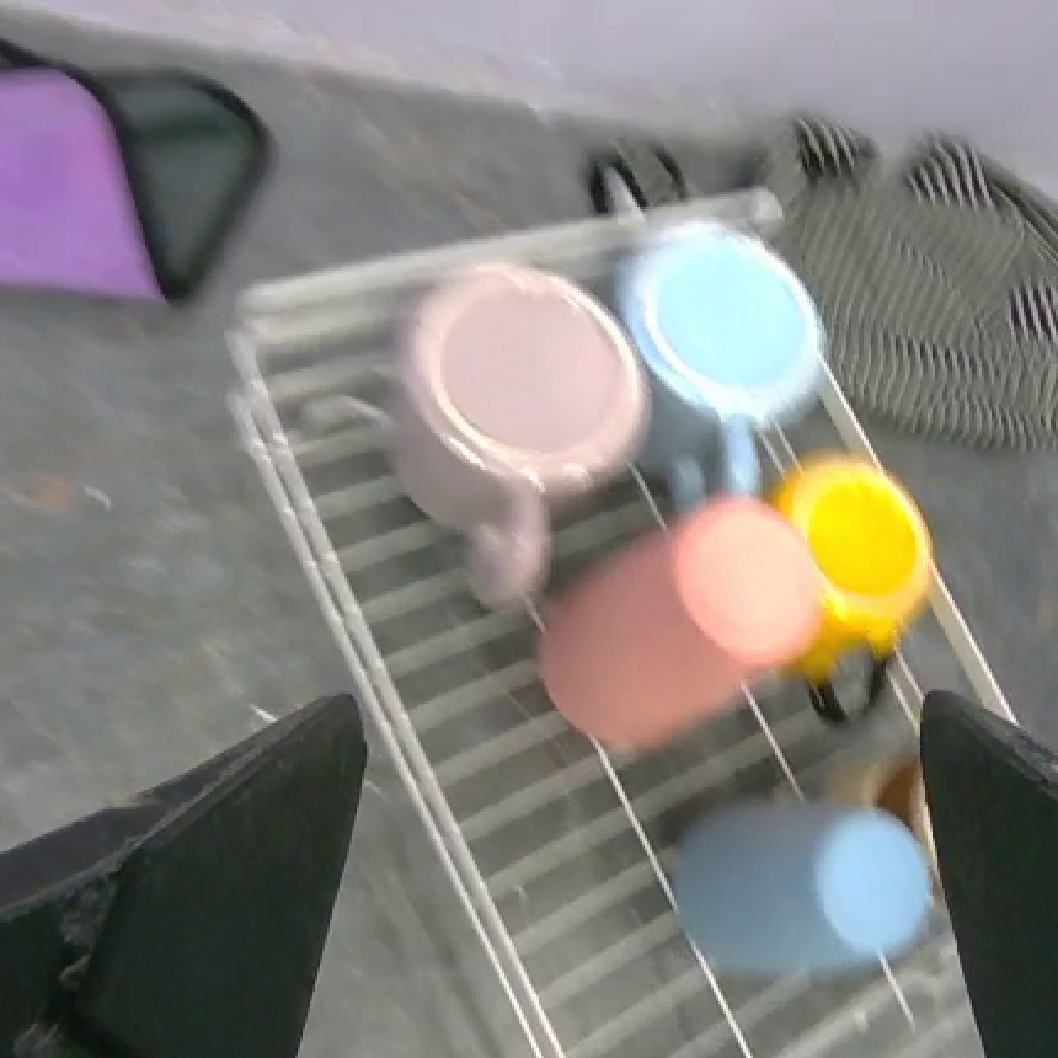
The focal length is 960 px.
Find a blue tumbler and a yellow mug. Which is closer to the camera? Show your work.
Blue tumbler: pixel (810, 884), depth ~ 35.2 cm
Yellow mug: pixel (864, 527), depth ~ 43.0 cm
Depths: 35.2 < 43.0
Answer: blue tumbler
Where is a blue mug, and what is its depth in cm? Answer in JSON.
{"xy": [722, 321], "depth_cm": 43.3}
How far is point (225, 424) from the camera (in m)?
0.468
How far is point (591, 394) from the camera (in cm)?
39.7
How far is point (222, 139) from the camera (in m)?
0.497
